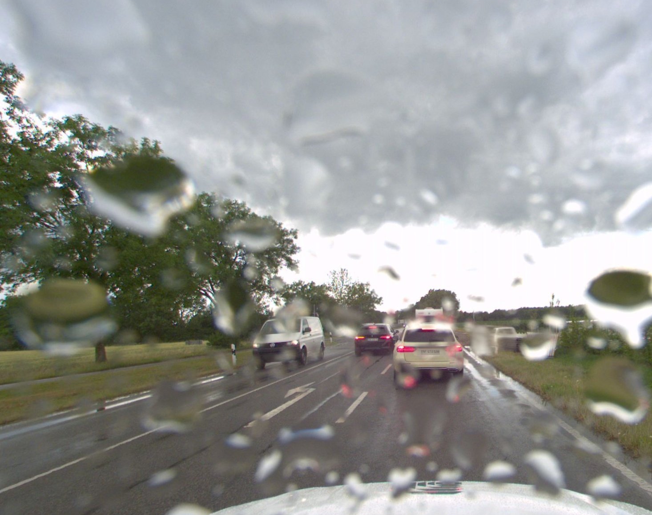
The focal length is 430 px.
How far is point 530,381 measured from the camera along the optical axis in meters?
8.87

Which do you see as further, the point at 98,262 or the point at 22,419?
the point at 98,262

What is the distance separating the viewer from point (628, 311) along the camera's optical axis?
13906 mm

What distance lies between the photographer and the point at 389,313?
62.9ft

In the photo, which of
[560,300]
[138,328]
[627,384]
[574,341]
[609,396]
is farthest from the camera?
[138,328]

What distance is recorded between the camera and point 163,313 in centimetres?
8447

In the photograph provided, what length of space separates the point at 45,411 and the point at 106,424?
2909 millimetres

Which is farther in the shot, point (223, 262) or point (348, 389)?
point (223, 262)

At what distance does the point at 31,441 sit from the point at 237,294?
30.1 m

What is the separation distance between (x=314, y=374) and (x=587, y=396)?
828 centimetres

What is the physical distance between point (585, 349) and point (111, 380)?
18994 mm

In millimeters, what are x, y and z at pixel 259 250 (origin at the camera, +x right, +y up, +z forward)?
(-4684, 344, 35043)

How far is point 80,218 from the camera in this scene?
70.5ft

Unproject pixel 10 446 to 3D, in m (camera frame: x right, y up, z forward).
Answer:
(-4.38, -2.72, 6.99)

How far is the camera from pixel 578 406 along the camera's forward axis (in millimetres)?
5926

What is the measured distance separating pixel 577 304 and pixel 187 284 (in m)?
21.9

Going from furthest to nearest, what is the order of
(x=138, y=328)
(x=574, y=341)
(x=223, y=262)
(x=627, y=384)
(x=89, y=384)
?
(x=138, y=328), (x=223, y=262), (x=574, y=341), (x=89, y=384), (x=627, y=384)

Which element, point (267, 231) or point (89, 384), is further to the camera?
point (267, 231)

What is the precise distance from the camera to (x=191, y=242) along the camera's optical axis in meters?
35.0

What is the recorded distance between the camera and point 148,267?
78.1 ft

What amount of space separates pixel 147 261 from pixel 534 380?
62.7 feet

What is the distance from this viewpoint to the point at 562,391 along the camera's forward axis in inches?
280

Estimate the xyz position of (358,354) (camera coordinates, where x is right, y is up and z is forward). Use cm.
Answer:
(154, -432, 1926)
